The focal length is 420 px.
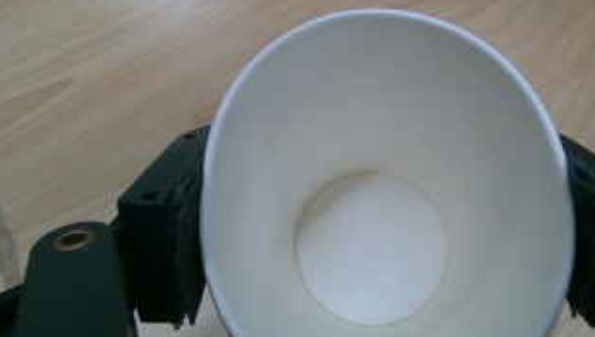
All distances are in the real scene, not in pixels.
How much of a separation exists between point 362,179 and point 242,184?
0.224 ft

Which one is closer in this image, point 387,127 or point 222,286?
point 222,286

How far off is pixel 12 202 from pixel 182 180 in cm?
13.7

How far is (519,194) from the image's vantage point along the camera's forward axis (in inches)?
3.41

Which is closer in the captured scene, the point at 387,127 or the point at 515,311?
the point at 515,311

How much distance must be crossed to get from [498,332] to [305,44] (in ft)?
0.22

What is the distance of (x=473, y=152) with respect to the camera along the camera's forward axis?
0.323ft

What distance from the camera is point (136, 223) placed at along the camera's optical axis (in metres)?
0.07

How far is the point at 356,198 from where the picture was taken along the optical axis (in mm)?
149

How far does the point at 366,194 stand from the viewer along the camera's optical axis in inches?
5.82

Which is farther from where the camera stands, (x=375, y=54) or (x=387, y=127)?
(x=387, y=127)

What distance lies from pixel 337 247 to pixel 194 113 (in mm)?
95

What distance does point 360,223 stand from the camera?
144mm

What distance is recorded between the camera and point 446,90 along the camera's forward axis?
93 millimetres

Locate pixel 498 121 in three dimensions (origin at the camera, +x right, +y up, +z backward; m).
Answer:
(0.044, 0.010, -0.087)

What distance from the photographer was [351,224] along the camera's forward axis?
14.4 centimetres

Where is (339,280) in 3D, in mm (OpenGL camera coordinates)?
(14, -36, -134)
